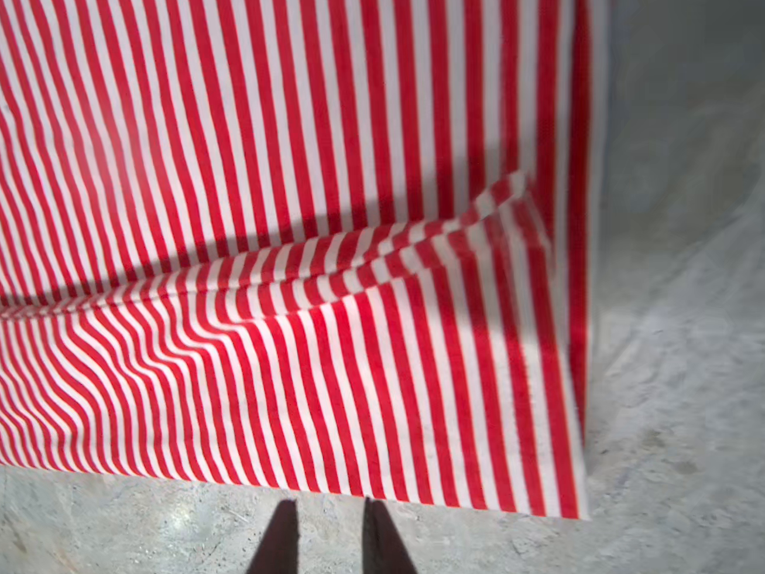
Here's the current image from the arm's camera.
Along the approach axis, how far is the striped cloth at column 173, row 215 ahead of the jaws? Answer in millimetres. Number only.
91
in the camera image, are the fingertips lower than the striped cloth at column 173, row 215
yes
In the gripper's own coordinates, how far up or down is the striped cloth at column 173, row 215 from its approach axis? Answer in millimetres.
44 up
